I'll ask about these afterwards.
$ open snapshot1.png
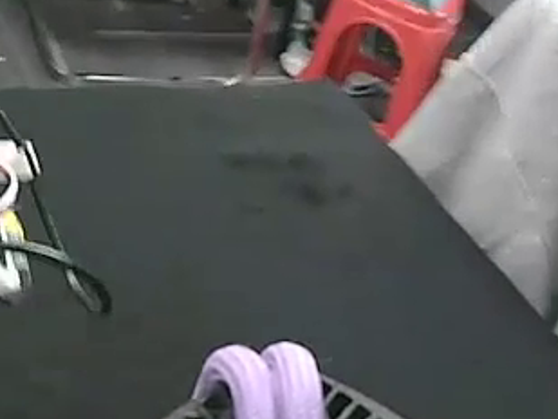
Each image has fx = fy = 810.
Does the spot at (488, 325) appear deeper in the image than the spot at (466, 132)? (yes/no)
no
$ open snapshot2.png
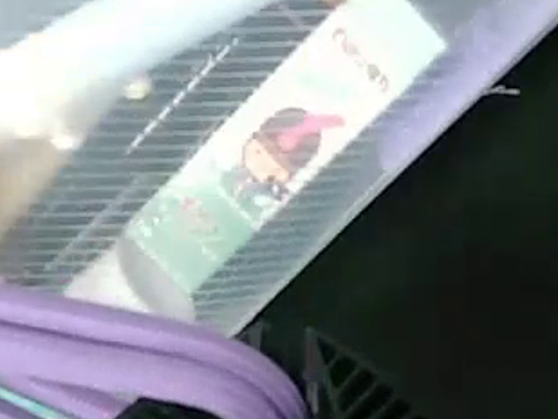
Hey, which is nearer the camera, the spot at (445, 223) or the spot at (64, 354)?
spot at (64, 354)
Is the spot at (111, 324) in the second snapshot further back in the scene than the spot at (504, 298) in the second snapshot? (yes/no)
no
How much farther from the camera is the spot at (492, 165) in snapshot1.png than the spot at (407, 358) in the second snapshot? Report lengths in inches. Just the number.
20.0
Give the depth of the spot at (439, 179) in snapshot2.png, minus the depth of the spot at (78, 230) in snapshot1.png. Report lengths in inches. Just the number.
-15.7
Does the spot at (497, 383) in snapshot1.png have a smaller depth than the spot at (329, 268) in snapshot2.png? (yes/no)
no
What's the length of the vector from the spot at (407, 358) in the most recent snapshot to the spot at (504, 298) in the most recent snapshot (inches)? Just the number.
0.9
